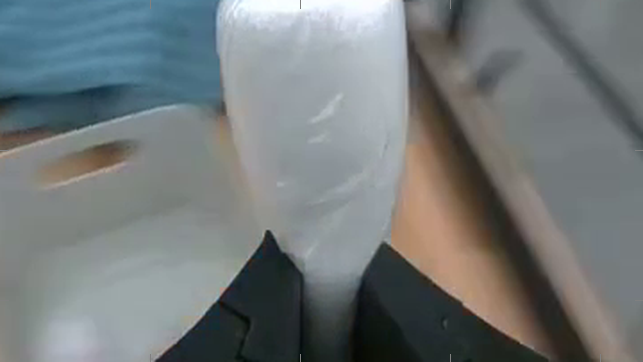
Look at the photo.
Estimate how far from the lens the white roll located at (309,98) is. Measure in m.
0.087
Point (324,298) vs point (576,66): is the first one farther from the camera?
Nope.
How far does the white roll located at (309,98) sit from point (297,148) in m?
0.008
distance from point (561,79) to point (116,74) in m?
1.872
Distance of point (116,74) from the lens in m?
0.352
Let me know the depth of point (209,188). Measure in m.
0.348
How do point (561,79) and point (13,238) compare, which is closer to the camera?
point (13,238)
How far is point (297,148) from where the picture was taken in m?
0.090
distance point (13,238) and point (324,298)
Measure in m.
0.282
